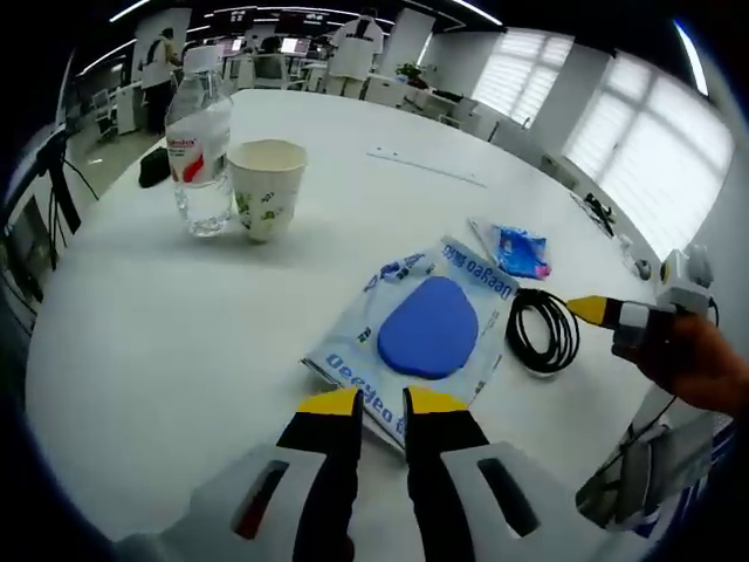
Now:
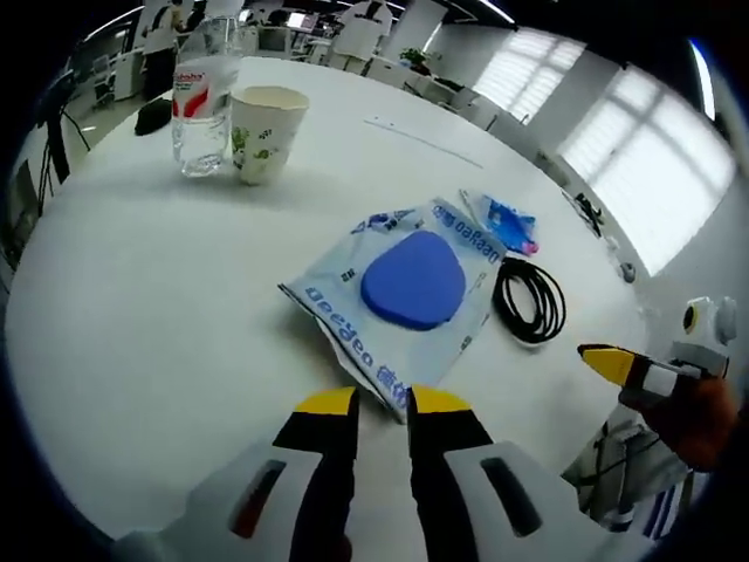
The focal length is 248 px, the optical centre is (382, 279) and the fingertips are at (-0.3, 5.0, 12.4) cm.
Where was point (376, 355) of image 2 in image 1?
[394, 409]
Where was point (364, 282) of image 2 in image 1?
[380, 339]
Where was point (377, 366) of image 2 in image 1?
[396, 419]
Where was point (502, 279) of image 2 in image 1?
[515, 312]
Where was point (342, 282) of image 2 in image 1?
[359, 343]
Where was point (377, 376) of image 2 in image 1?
[396, 429]
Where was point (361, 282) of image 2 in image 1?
[377, 340]
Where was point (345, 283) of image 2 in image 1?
[363, 344]
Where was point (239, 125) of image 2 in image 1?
[240, 190]
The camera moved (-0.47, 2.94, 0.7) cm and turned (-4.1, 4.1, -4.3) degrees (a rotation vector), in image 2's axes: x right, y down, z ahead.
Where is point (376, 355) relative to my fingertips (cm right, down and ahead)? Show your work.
In image 1: (394, 409)
Lens distortion: too large to triangulate
Depth by eye ~ 14.6 cm
Right of the camera = (x - centre x) * depth / focal length = (376 - 382) * 14.6 / 248 = -0.4 cm
Down from the camera = (y - centre y) * depth / focal length = (355 - 279) * 14.6 / 248 = 4.5 cm
Offset = (right, down, depth) - fingertips = (-0.4, 4.5, 14.6) - (-0.3, 5.0, 12.4) = (-0.1, -0.5, 2.2) cm
Would closing now pinch that exact spot? no
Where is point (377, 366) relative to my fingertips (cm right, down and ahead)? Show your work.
In image 1: (396, 419)
Lens distortion: too large to triangulate
Depth by eye ~ 13.9 cm
Right of the camera ~ -0.3 cm
Down from the camera ~ 5.1 cm
Offset = (right, down, depth) - fingertips = (-0.3, 5.1, 13.9) - (-0.3, 5.0, 12.4) = (0.0, 0.1, 1.5) cm
Would closing now pinch that exact spot? maybe
